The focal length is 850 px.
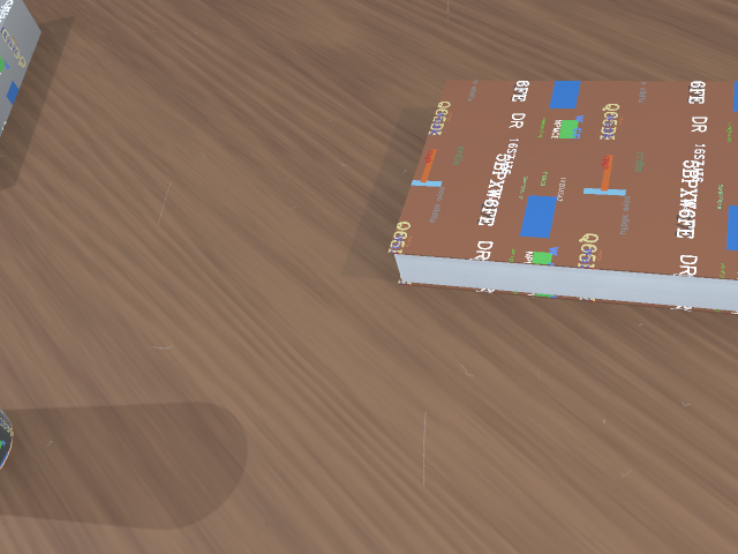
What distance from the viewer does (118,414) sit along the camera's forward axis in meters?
0.415

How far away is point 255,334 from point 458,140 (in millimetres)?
146

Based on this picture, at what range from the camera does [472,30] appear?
1.798 ft

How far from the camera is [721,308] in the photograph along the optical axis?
0.377 meters

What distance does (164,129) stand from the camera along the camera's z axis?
55.4 cm

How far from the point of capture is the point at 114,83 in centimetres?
60.1

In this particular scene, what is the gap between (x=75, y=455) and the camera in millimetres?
406

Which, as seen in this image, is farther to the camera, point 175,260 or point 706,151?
point 175,260

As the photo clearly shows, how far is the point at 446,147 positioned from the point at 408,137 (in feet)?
0.178

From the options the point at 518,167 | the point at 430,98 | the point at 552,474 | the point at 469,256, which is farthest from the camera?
the point at 430,98

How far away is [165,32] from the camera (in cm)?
62.9

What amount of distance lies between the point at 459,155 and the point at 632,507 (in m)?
0.196

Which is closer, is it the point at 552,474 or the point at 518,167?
the point at 552,474

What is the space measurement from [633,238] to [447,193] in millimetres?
94

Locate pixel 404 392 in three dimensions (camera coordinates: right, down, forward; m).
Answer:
(0.016, 0.053, 0.387)

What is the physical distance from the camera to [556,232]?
1.293 feet

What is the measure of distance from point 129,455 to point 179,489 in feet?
0.113

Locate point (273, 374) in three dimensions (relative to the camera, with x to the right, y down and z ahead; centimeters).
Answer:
(-4.6, 4.7, 41.0)

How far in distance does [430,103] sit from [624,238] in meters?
0.174

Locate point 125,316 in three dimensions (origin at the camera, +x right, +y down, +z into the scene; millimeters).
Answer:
(-131, 21, 456)

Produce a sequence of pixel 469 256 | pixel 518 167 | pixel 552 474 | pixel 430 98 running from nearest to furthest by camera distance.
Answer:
1. pixel 552 474
2. pixel 469 256
3. pixel 518 167
4. pixel 430 98

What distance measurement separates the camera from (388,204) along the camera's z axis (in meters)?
0.466
